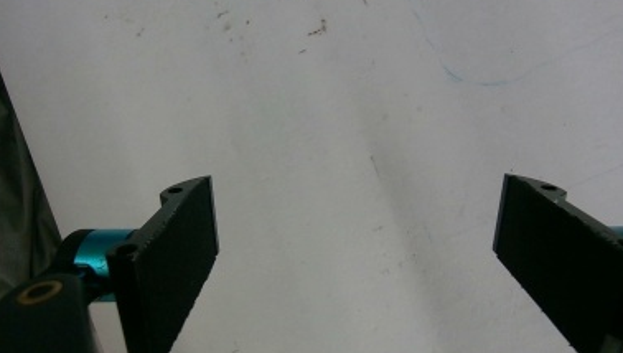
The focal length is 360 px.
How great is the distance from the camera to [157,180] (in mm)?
260

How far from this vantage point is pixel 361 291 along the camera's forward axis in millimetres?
232

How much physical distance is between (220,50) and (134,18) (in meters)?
0.073

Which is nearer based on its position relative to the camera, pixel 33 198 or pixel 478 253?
pixel 478 253

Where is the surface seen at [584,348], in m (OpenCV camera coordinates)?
(0.055, 0.035, 0.071)

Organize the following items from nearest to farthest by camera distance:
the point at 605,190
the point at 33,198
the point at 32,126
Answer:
the point at 605,190, the point at 32,126, the point at 33,198

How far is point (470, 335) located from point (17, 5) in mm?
409

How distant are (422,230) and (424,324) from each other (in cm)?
5.9

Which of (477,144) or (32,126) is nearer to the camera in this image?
(477,144)

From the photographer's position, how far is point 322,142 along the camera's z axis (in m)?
0.237

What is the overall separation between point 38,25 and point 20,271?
0.200 metres

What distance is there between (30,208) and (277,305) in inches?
9.06

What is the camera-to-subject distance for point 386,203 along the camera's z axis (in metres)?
0.229

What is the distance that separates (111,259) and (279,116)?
0.612 feet

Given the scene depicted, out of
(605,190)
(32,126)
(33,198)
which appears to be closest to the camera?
(605,190)

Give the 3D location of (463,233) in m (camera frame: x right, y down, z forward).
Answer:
(0.094, 0.035, 0.220)

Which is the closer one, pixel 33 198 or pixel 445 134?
pixel 445 134

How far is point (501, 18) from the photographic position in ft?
0.706

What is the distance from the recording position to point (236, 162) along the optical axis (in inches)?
9.77

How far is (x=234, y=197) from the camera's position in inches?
9.79

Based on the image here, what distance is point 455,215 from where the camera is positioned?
0.221 meters

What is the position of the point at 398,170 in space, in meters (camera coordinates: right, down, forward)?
(0.055, -0.004, 0.228)

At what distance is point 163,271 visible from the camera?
0.241 ft
